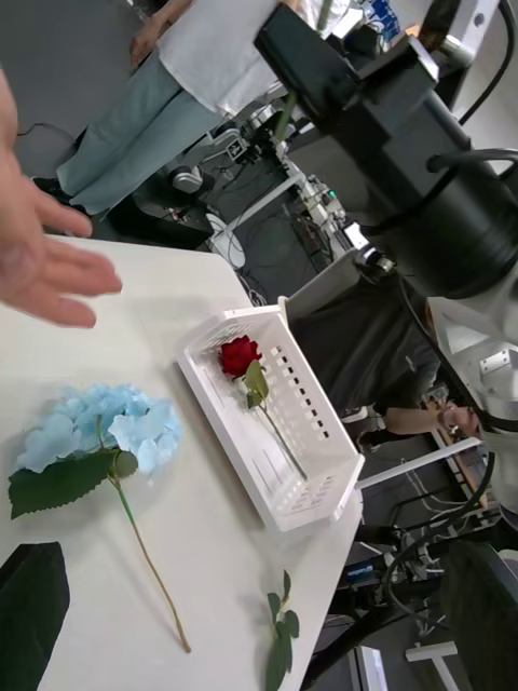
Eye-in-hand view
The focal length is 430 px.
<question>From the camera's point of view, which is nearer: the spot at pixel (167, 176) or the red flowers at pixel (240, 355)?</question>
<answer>red flowers at pixel (240, 355)</answer>
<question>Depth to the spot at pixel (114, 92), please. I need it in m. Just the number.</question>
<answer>2.8</answer>
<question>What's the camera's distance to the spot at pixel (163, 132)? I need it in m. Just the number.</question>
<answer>1.6</answer>
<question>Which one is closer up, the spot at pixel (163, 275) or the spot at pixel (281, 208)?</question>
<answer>spot at pixel (163, 275)</answer>
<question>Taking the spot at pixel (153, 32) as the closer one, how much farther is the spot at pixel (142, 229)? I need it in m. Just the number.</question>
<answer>0.7</answer>
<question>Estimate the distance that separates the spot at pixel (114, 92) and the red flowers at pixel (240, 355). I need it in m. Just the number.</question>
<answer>2.9</answer>
